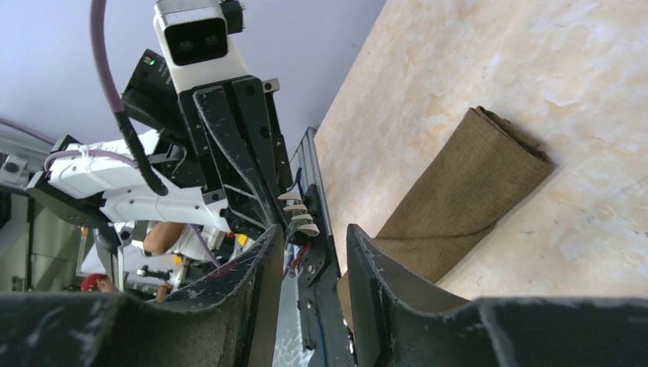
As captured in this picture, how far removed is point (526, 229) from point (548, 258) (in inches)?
1.00

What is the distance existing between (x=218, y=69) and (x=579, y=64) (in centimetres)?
26.5

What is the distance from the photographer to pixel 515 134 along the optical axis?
0.247 meters

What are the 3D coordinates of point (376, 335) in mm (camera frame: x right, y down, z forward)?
(11, 30, 67)

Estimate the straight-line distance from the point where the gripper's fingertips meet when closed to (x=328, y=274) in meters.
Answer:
0.350

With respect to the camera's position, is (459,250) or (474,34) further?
(474,34)

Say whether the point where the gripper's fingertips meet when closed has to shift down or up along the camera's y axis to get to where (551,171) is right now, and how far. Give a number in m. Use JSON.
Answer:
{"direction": "up", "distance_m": 0.030}

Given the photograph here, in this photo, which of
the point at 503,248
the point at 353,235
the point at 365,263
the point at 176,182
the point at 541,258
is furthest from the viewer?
the point at 176,182

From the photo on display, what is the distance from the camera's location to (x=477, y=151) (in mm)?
259

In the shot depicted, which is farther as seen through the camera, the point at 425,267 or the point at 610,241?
the point at 425,267

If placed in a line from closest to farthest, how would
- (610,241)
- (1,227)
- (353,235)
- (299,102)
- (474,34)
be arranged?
1. (353,235)
2. (610,241)
3. (474,34)
4. (299,102)
5. (1,227)

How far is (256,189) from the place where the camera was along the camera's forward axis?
9.00 inches

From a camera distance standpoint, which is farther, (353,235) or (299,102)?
(299,102)

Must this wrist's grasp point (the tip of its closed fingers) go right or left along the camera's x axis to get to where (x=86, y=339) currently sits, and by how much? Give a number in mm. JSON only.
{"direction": "left", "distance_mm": 18}

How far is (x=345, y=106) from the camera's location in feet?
2.050

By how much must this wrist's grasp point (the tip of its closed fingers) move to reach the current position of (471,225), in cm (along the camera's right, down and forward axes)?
(11.7, 1.0, 10.4)

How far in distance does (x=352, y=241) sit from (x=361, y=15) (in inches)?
25.45

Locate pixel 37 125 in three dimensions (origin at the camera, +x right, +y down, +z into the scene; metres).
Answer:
(-0.626, -0.131, 0.712)

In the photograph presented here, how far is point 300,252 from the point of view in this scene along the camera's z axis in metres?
0.577

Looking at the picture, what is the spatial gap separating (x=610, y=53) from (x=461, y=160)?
0.381ft

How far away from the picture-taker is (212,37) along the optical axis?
9.25 inches

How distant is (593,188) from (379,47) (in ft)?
1.441

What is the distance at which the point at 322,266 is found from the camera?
49.0 centimetres

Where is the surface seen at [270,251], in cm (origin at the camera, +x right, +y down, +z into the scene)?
(-1.7, 2.1, 10.7)

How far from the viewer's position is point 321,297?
1.566 feet

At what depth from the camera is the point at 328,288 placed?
0.469 meters

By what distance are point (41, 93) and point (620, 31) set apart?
2.964 ft
